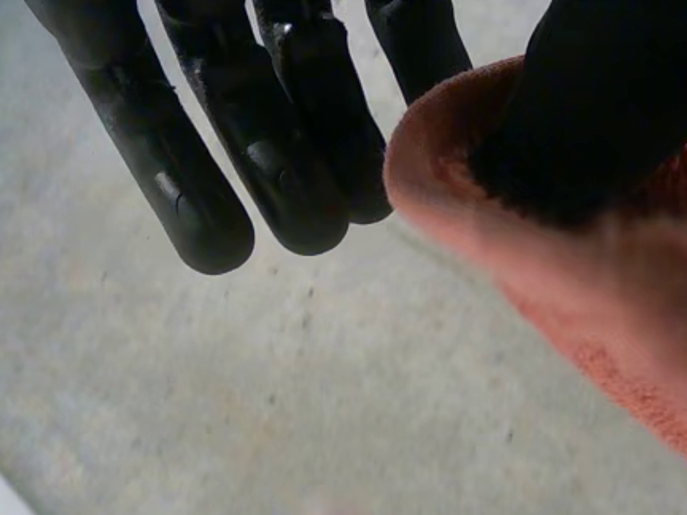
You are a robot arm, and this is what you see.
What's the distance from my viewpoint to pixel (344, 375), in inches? Depth: 30.1in.
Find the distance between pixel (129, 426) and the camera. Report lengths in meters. Somewhere near 0.812m.
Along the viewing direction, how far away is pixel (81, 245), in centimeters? It's 93.5cm away.
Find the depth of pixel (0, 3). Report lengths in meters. Roughly 1.176m from the viewpoint.
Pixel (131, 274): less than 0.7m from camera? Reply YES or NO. NO.
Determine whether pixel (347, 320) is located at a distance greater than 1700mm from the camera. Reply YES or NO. NO.
